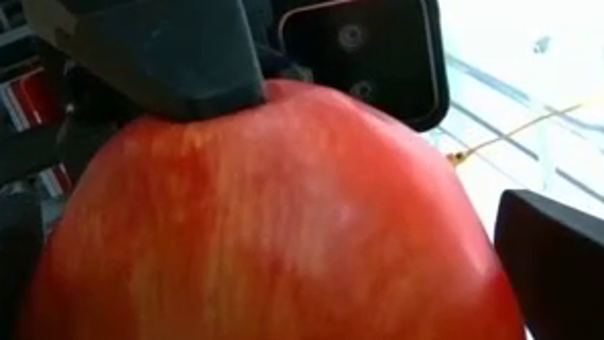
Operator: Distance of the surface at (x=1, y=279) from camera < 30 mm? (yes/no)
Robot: no
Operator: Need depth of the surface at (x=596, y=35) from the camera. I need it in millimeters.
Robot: approximately 3291 mm
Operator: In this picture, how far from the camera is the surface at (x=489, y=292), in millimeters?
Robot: approximately 83 mm
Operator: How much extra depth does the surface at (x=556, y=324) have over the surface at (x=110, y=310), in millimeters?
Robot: approximately 24 mm
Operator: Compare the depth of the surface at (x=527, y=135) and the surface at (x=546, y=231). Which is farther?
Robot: the surface at (x=527, y=135)
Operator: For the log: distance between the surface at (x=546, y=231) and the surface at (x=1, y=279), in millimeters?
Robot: approximately 76 mm
